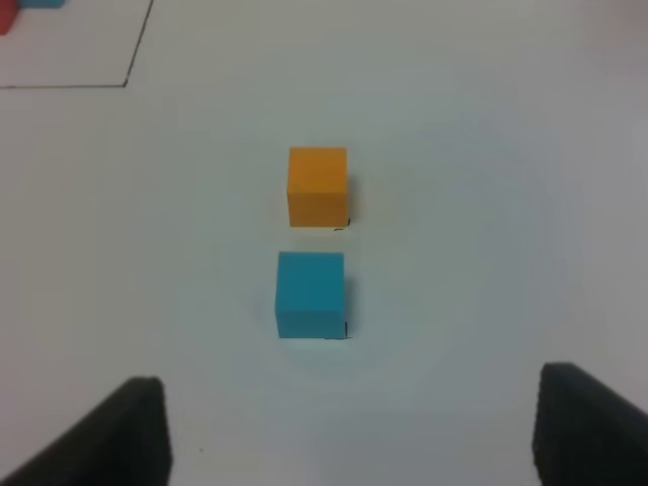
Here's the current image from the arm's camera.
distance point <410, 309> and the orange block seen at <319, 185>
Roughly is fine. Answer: 10 cm
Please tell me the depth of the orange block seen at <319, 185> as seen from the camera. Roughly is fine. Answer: 41 cm
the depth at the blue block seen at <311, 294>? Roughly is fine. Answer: 37 cm
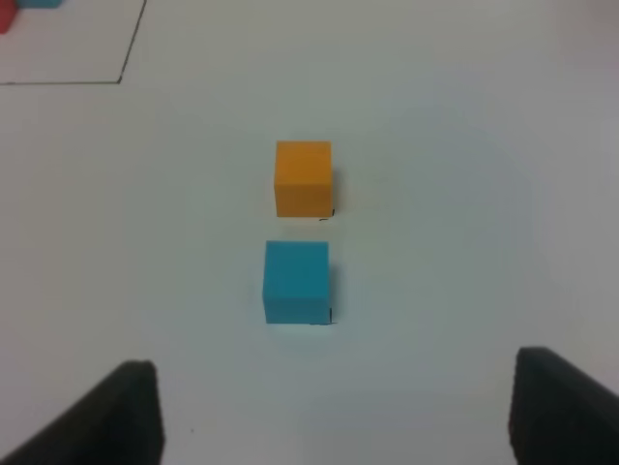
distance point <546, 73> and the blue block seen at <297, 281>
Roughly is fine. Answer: 33 cm
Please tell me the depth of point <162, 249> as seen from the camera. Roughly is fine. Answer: 43 cm
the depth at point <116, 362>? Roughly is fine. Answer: 38 cm
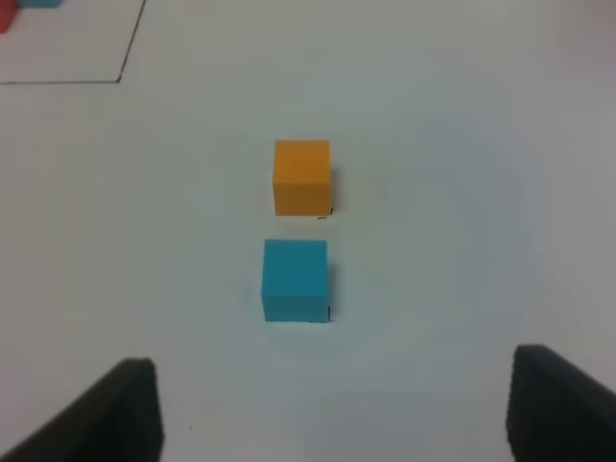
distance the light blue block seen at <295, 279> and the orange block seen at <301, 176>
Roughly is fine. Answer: 8 cm
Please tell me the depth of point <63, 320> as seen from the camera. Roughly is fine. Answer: 40 cm
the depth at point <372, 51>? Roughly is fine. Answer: 55 cm
